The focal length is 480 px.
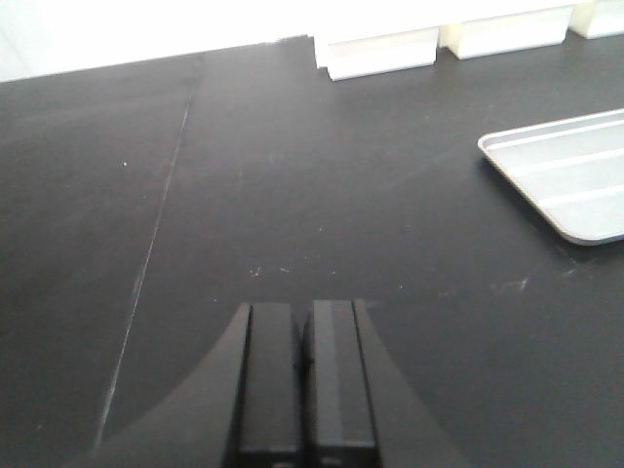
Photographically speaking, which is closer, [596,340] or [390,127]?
[596,340]

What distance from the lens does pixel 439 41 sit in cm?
60.6

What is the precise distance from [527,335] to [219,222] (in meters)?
0.23

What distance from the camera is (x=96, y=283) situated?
0.34m

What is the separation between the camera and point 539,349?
0.825ft

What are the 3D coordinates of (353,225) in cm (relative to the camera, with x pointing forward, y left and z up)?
(35.4, -3.6, -0.8)

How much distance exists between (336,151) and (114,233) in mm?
206

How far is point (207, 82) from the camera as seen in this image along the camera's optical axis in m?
0.64

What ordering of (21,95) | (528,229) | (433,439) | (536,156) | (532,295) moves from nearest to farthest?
1. (433,439)
2. (532,295)
3. (528,229)
4. (536,156)
5. (21,95)

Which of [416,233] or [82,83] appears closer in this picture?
[416,233]

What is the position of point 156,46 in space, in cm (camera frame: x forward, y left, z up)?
(74.9, 23.0, 26.2)

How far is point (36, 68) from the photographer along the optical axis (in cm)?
75.2

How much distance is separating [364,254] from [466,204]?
93mm

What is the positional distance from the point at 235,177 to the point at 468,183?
7.81 inches

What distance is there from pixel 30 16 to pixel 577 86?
2.390 feet

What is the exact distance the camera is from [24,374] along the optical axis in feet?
0.92

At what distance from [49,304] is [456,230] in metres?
0.28

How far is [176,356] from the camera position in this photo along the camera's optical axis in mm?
277

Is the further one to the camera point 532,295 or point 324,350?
point 532,295

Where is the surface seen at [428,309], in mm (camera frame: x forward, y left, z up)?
(281, -73, -55)

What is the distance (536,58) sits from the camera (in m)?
0.56

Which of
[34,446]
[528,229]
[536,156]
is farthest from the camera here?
[536,156]

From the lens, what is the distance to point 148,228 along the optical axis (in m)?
0.38
